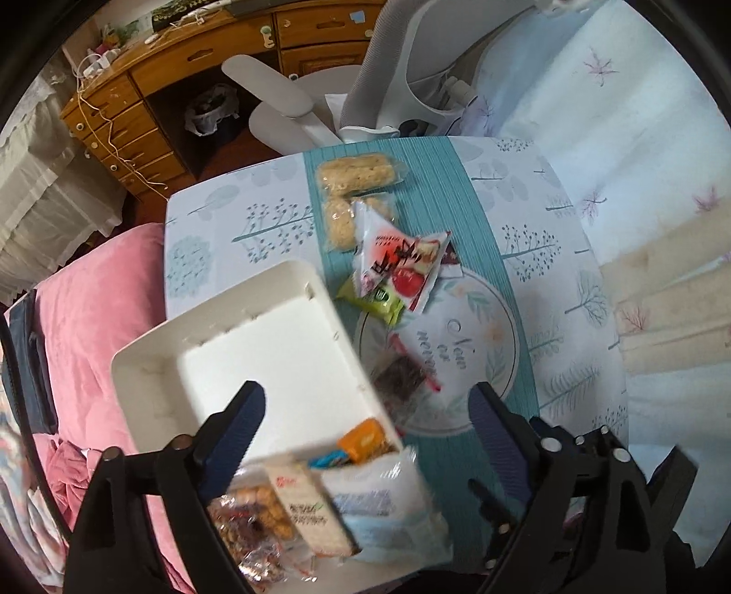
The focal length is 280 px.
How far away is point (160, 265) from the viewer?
0.482 m

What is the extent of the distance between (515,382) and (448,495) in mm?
163

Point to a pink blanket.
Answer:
(92, 311)

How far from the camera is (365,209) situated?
0.257 m

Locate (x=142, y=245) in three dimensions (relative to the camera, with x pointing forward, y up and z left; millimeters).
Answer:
(448, 135, 469)

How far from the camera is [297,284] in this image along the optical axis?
279 millimetres

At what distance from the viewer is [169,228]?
0.320 meters

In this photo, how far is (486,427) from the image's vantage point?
8.8 centimetres

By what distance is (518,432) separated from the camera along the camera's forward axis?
2.85 inches

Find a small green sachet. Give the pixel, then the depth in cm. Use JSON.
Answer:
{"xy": [378, 303], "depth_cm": 30.2}

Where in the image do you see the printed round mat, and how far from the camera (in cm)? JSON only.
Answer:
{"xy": [494, 347], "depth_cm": 31.8}

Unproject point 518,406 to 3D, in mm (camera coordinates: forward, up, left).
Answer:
(305, -123, -197)

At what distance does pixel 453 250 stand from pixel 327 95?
628mm

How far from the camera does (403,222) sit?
0.341 metres

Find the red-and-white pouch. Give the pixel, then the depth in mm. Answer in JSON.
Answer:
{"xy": [402, 265], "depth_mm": 258}

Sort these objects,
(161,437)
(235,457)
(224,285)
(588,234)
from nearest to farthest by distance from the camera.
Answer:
(235,457)
(161,437)
(224,285)
(588,234)

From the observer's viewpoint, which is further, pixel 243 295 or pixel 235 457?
pixel 243 295

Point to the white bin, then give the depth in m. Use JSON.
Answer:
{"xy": [219, 360], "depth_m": 0.290}

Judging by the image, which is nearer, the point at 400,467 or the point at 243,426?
the point at 243,426

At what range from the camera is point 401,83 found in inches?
12.80

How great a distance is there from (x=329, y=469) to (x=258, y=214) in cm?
30.5

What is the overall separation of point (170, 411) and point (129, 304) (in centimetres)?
31.0

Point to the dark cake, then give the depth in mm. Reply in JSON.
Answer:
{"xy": [402, 381], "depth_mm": 289}
